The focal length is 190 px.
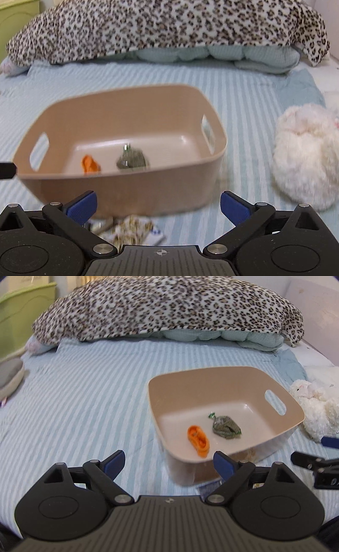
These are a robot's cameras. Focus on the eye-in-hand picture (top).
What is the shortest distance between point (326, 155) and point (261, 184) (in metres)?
0.12

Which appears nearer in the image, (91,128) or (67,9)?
(91,128)

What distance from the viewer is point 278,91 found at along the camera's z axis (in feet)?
1.86

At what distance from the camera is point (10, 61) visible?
0.72 metres

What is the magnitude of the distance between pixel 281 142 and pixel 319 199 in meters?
0.12

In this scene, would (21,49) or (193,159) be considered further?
(21,49)

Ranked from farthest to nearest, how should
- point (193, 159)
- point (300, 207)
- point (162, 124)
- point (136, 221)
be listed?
1. point (162, 124)
2. point (193, 159)
3. point (136, 221)
4. point (300, 207)

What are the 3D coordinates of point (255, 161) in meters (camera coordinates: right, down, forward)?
(0.164, 0.044, 0.340)

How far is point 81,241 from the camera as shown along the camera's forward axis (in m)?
0.06

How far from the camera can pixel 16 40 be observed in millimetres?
689

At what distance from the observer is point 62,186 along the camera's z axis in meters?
0.19

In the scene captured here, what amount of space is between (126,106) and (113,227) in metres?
0.22

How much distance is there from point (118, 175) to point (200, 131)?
0.19m

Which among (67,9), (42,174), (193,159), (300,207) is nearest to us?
(300,207)

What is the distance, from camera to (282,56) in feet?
1.99

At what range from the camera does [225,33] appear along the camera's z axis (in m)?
0.59

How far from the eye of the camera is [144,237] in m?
0.22

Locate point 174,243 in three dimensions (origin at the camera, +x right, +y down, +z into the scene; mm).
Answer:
(8, 144, 239)

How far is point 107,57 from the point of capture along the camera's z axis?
75.5 centimetres

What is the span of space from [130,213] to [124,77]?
0.51 metres

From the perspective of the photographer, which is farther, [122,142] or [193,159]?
[122,142]

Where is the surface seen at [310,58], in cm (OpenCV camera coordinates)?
(56.8, -32.6, 57.8)

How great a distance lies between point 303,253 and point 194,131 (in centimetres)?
32.6
